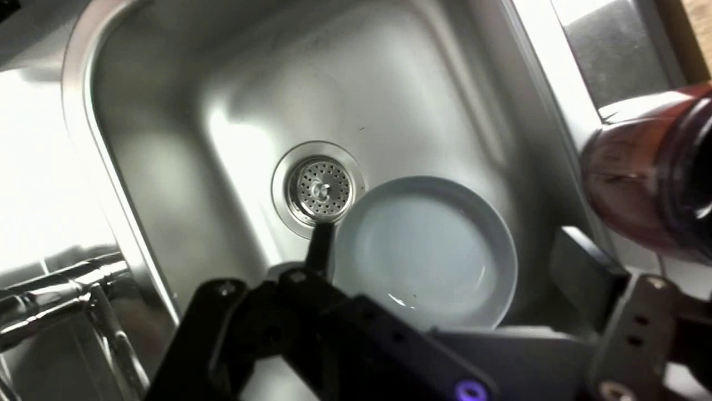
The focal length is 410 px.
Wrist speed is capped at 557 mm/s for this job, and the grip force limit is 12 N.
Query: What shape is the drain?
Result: Round
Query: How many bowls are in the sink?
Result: There is one bowl in the sink.
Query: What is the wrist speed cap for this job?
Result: 557 mm/s
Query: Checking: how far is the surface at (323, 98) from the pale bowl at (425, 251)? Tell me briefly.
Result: Approximately 0.206 meters.
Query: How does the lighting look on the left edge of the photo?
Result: Very bright and washed out
